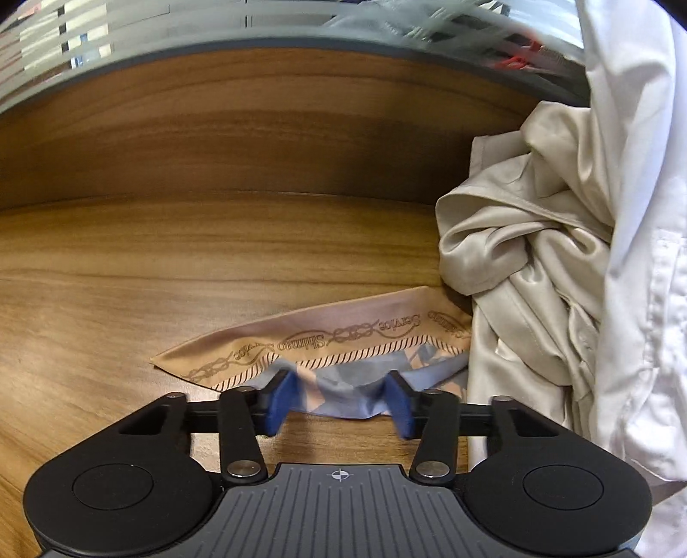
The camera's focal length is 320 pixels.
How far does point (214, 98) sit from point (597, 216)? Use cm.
27.2

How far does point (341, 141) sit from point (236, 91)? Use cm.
9.1

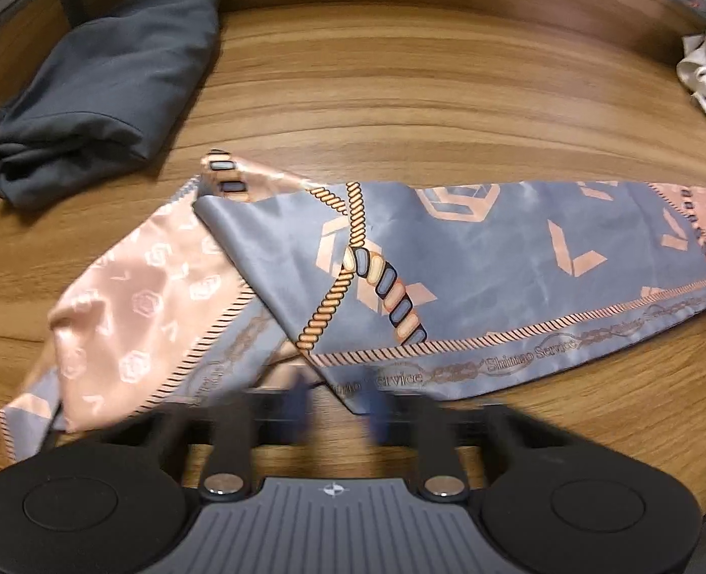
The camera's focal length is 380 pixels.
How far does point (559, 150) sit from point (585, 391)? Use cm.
19.0

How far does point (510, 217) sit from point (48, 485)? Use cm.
24.6

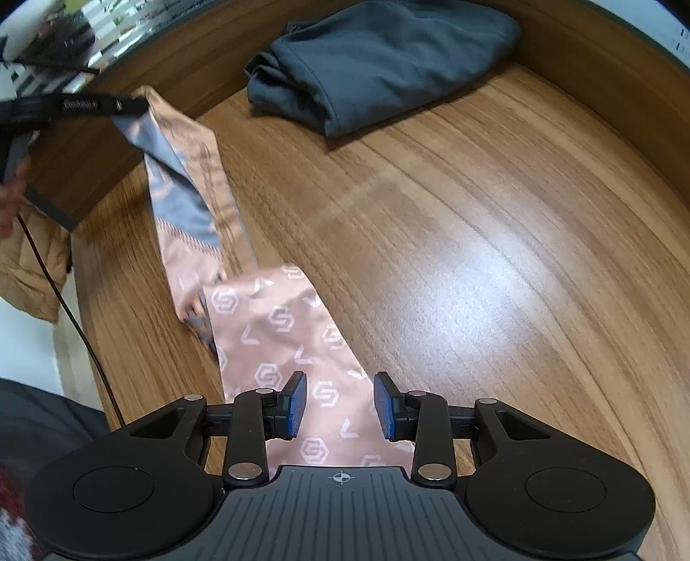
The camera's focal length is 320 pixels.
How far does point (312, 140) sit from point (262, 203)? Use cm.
8.0

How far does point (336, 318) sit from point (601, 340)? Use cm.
19.3

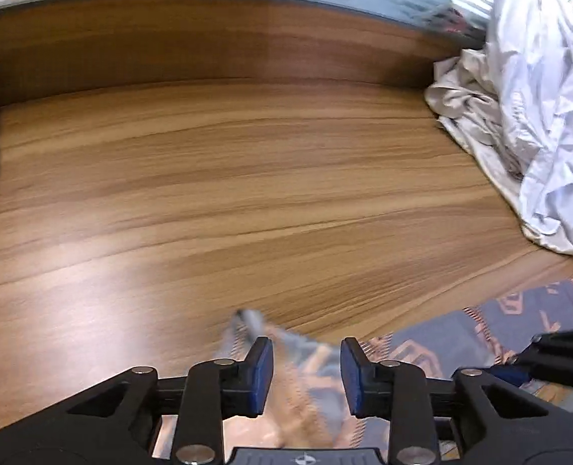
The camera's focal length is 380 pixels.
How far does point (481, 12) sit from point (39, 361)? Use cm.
85.1

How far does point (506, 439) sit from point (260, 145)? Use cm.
41.7

